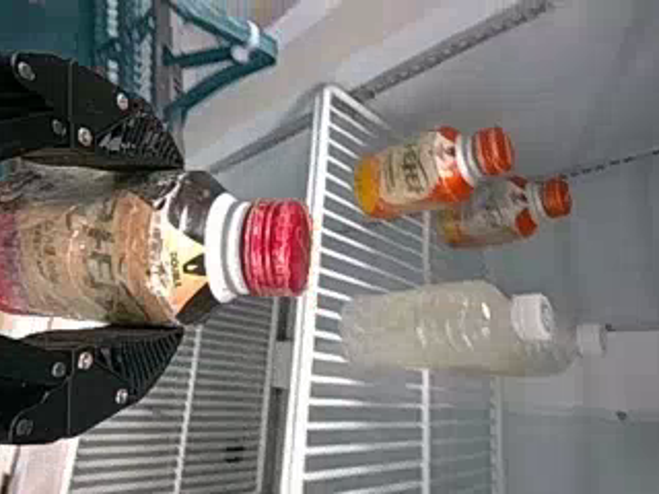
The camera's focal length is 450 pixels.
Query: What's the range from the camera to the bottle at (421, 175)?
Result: 0.36 meters.
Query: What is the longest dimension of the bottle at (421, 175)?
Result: 0.13 meters.
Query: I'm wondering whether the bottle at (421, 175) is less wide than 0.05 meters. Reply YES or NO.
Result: NO.
